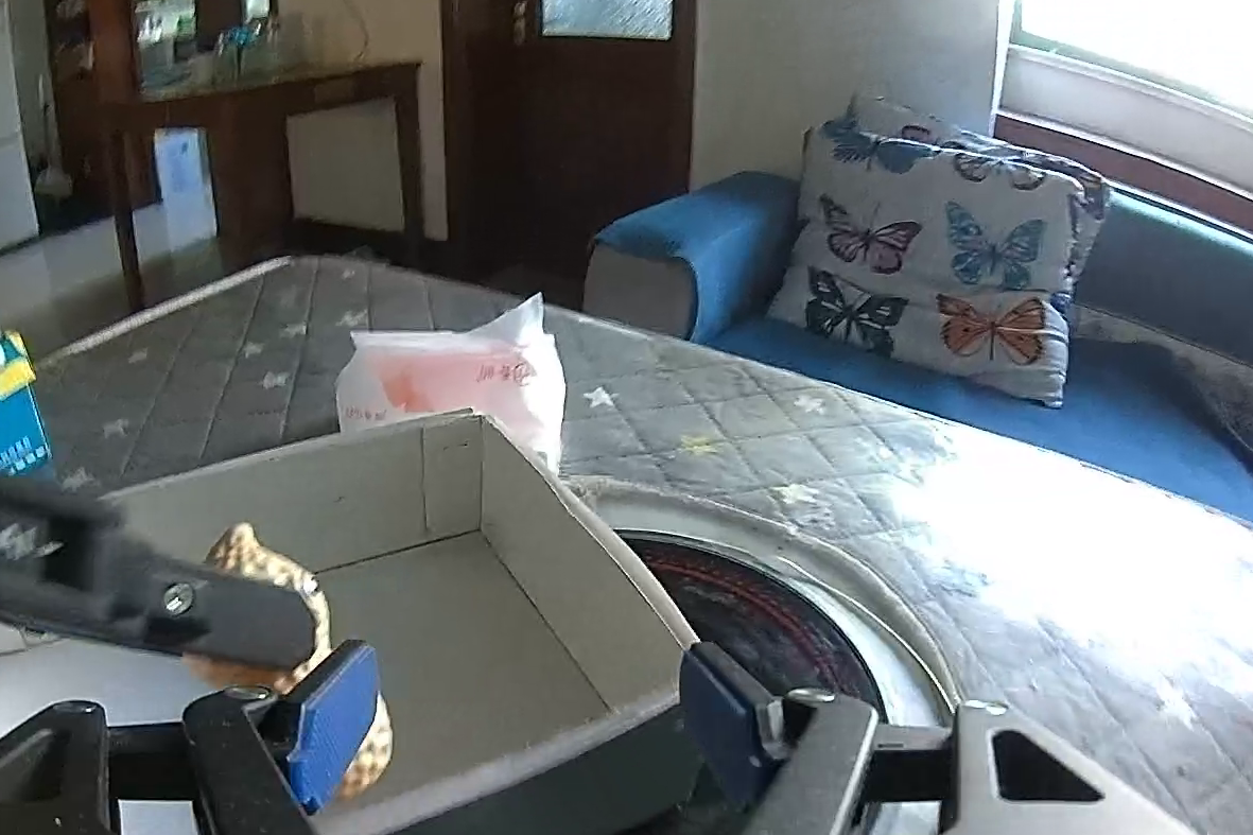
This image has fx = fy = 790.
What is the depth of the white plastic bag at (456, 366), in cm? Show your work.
True size: about 12.4 cm
Edges: (355, 347), (564, 387)
Size in pixels = sqrt((564 - 355)^2 + (387 - 347)^2) = 213 px
Distance from the camera = focal length * true size / size in pixels = 790 * 12.4 / 213 = 46.0 cm
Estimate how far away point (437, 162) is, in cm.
249.3
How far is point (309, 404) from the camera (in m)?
0.540
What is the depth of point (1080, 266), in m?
1.293
